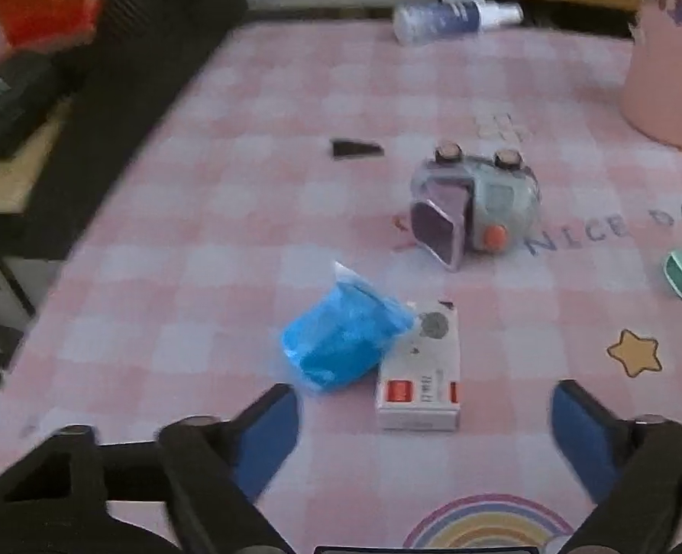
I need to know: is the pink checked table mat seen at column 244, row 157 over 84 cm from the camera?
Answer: no
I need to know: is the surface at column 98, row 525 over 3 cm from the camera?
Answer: yes
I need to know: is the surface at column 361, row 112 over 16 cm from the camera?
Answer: yes
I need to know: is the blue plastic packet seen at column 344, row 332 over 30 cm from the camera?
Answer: no
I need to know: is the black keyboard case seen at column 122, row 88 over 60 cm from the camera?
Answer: no
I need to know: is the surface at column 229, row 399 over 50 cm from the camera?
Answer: no
